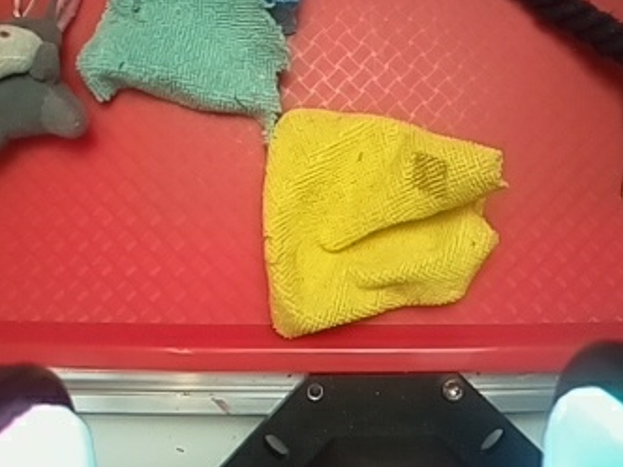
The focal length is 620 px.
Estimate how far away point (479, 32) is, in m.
0.298
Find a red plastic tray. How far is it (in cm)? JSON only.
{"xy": [102, 282], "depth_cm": 29.2}
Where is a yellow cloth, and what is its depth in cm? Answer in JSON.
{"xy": [364, 218], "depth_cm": 26.9}
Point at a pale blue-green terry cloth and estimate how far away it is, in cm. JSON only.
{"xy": [186, 21], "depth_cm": 29.0}
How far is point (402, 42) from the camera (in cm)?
29.8
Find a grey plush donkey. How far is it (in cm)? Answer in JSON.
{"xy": [19, 77], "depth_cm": 28.3}
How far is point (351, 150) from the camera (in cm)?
27.4
